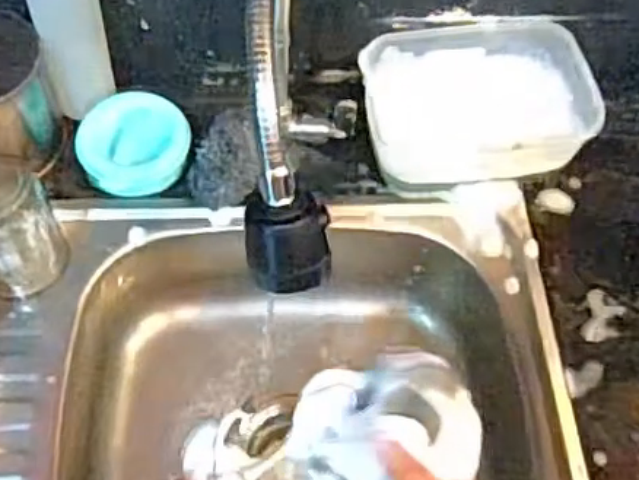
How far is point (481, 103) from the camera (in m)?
0.738
